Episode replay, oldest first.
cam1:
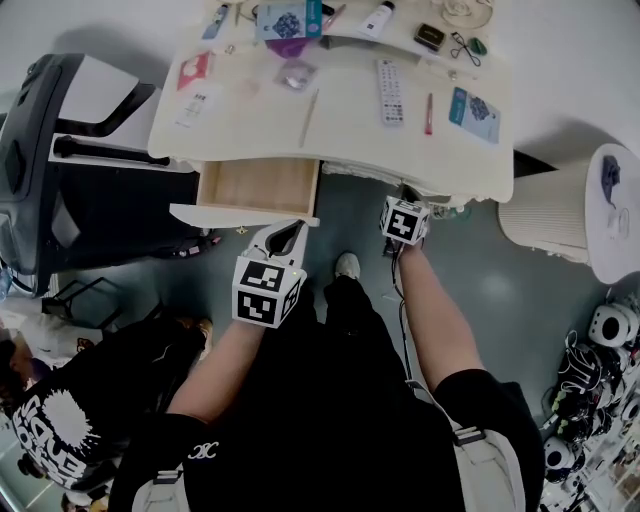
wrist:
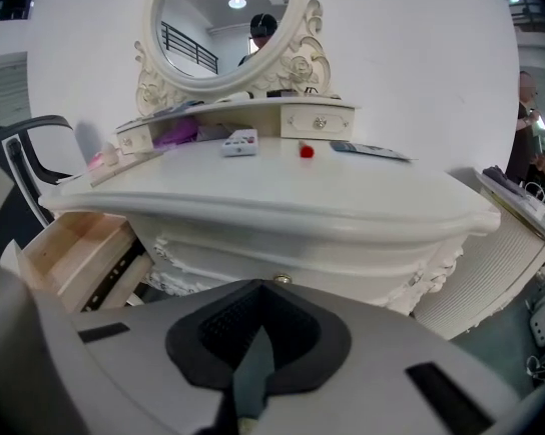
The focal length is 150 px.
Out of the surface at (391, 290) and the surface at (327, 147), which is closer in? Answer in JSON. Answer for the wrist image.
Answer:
{"result": "surface at (391, 290)"}
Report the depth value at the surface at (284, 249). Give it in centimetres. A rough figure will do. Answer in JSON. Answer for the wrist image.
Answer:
{"result_cm": 13}
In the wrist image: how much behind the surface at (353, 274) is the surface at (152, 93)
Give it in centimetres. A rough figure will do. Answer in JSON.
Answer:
{"result_cm": 21}
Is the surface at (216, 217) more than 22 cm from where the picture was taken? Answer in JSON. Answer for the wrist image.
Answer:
{"result": false}
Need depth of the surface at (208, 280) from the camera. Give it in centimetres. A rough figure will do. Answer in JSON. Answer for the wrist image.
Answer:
{"result_cm": 18}
